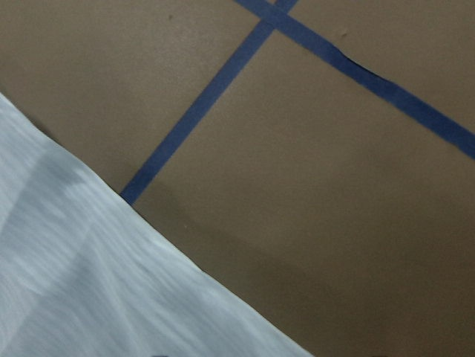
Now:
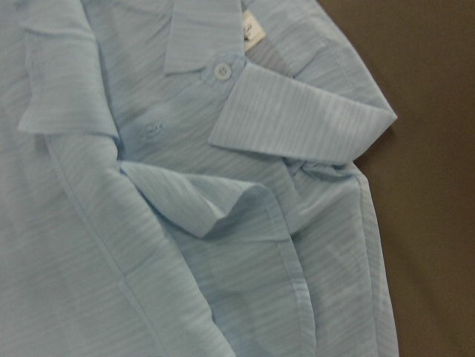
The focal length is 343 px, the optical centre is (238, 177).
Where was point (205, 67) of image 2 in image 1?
out of view
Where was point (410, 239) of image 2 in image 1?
out of view
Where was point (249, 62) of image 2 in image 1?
out of view
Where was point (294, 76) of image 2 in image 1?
out of view
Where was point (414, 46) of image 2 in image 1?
out of view
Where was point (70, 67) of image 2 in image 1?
out of view
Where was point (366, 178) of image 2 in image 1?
out of view
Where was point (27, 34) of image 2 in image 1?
out of view
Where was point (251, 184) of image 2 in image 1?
out of view
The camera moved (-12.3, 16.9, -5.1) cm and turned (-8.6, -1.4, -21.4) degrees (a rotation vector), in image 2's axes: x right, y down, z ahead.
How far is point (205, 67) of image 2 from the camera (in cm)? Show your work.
Same point in image 1: out of view, so can't triangulate
Depth by eye ≈ 24.6 cm
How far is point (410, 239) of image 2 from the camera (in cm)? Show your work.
Same point in image 1: out of view, so can't triangulate
Depth by eye ≈ 21.5 cm
